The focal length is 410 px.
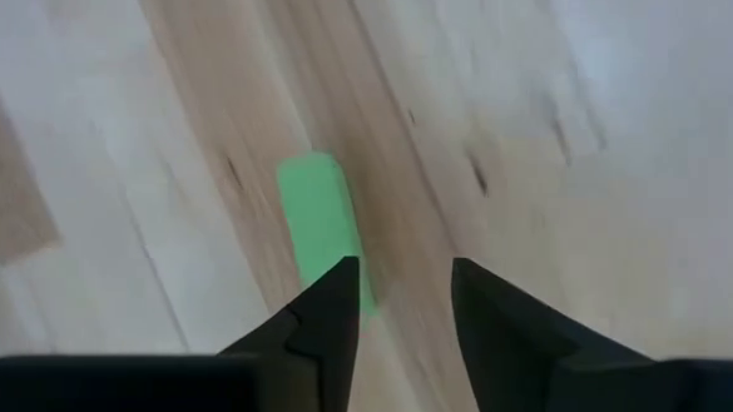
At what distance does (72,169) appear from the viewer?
0.179m

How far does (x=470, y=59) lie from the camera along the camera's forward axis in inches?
5.02

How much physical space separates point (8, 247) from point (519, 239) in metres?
0.233

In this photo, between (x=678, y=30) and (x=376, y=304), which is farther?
(x=376, y=304)

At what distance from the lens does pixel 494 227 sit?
0.435ft

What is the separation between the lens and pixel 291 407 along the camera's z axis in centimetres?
4.7

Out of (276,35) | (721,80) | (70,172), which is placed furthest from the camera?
(70,172)

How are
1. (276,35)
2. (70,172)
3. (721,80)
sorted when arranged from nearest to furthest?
(721,80) < (276,35) < (70,172)

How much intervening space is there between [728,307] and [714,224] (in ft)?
0.081

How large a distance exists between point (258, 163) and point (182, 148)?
0.035 m

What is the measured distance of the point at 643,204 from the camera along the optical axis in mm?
120

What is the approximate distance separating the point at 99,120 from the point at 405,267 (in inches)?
5.58

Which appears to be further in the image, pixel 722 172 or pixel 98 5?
pixel 98 5

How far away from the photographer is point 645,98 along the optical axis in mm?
116

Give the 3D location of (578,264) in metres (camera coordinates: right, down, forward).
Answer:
(0.066, 0.018, 0.127)

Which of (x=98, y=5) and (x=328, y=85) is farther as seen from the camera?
(x=98, y=5)

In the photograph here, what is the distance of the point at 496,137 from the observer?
0.129 meters

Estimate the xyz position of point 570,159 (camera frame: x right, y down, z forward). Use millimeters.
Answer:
(62, -14, 124)

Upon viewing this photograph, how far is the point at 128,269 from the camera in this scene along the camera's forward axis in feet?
0.583

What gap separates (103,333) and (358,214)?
0.454 ft

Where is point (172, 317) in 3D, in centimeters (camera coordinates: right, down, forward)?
(-8.4, 4.8, 17.4)

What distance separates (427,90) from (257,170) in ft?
0.227

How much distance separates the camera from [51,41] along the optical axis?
6.78 inches
